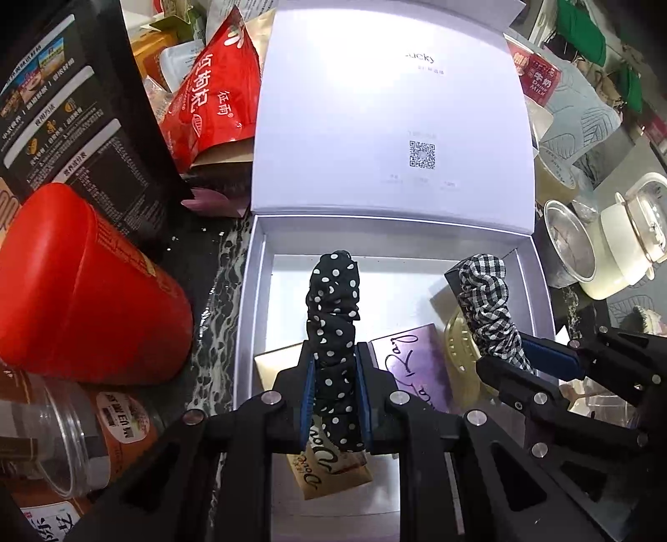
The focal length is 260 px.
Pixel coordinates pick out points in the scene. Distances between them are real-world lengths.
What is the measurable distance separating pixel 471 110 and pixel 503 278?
0.132 meters

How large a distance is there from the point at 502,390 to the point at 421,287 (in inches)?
4.64

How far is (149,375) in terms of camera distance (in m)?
0.138

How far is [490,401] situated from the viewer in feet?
0.537

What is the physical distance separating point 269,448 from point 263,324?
118 millimetres

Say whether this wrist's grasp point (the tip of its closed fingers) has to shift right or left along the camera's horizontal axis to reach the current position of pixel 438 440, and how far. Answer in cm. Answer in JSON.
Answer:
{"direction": "right", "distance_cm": 3.0}

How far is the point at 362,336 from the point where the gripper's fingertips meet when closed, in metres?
0.063

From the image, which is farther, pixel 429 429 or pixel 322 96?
pixel 322 96

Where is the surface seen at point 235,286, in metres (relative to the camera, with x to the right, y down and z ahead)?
(-0.081, 0.003, 0.204)

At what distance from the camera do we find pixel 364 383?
93mm

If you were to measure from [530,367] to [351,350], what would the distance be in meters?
0.109

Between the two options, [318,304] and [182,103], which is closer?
[318,304]

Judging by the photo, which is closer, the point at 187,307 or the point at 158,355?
the point at 158,355

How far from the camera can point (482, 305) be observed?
4.57 inches

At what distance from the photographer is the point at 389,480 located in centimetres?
14.8

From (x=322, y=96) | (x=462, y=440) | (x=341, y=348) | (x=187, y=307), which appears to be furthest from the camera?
(x=187, y=307)

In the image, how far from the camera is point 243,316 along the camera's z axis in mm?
139

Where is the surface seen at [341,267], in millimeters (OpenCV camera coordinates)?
(4, -7, 116)

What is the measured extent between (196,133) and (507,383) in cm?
25.2

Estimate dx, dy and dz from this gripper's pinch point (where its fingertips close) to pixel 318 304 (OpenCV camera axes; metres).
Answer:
(-0.006, -0.025, -0.019)

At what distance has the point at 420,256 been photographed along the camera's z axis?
20.9cm

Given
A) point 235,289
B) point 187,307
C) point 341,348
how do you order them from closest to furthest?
1. point 341,348
2. point 187,307
3. point 235,289

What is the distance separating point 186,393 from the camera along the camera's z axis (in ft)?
0.556

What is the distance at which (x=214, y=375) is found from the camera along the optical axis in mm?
177

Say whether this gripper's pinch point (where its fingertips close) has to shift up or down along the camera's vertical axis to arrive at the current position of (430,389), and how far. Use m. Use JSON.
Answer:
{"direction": "down", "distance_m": 0.041}

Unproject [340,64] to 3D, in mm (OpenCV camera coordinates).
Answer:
(6, -153, 132)

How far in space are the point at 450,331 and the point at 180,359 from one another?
211mm
